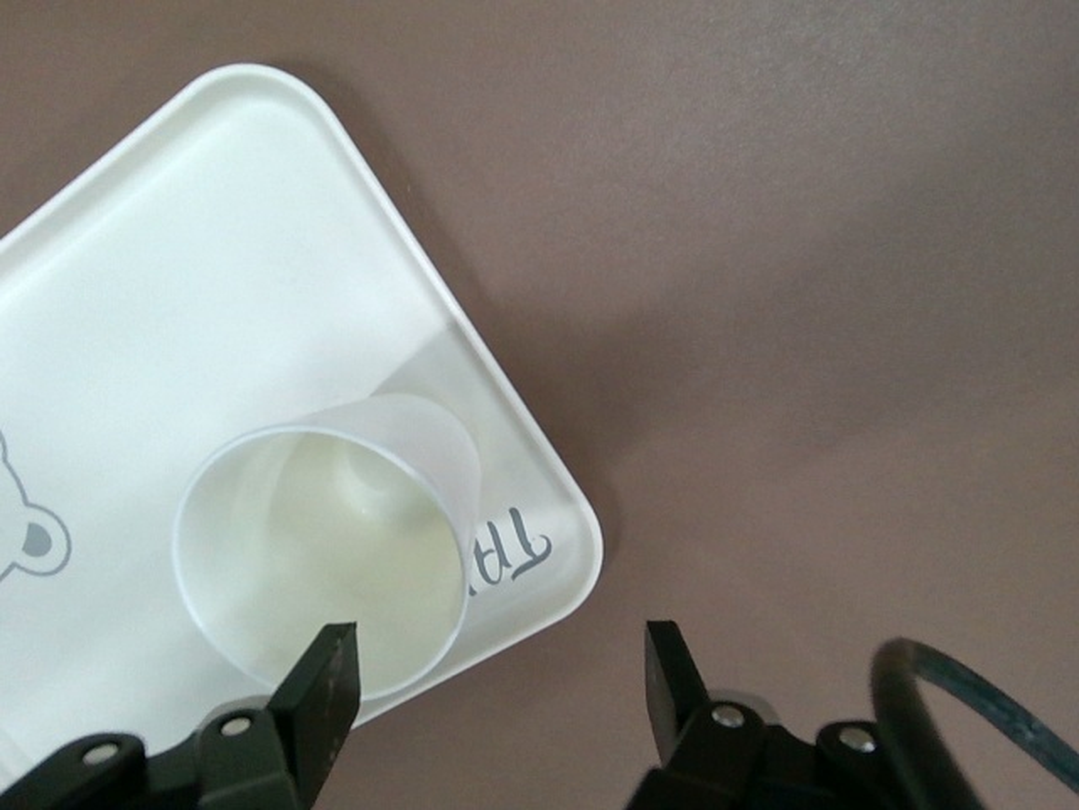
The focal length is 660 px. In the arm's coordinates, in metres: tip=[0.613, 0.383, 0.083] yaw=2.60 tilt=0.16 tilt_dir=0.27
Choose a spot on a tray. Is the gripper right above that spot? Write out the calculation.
Tray: at (226, 282)
Where the gripper would land: (535, 519)
Gap right in the picture ≈ -0.109 m
Gap up in the picture ≈ 0.088 m
Picture right, in the arm's axes = (cos(yaw), sin(yaw)) = (cos(2.60), sin(2.60)) = (-0.857, 0.516)
Picture up, in the arm's axes = (-sin(yaw), cos(yaw)) = (-0.516, -0.857)
Move = gap right · picture right + gap up · picture up = -0.109 · (-0.857, 0.516) + 0.088 · (-0.516, -0.857) = (0.048, -0.132) m
Goal = tip + move = (0.613, 0.383) + (0.048, -0.132) = (0.661, 0.251) m
Distance to move = √(0.048² + (-0.132)²) = 0.140 m
Lined up (within 0.02 m)? 0.140 ≥ 0.02, so no
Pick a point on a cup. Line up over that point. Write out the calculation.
Cup: at (331, 515)
Where the gripper would land: (535, 519)
Gap right in the picture ≈ -0.069 m
Gap up in the picture ≈ 0.008 m
Picture right, in the arm's axes = (cos(yaw), sin(yaw)) = (cos(2.60), sin(2.60)) = (-0.857, 0.516)
Picture up, in the arm's axes = (-sin(yaw), cos(yaw)) = (-0.516, -0.857)
Move = gap right · picture right + gap up · picture up = -0.069 · (-0.857, 0.516) + 0.008 · (-0.516, -0.857) = (0.055, -0.042) m
Goal = tip + move = (0.613, 0.383) + (0.055, -0.042) = (0.668, 0.341) m
Distance to move = √(0.055² + (-0.042)²) = 0.069 m
Lined up before moving (within 0.02 m)? 0.069 ≥ 0.02, so no
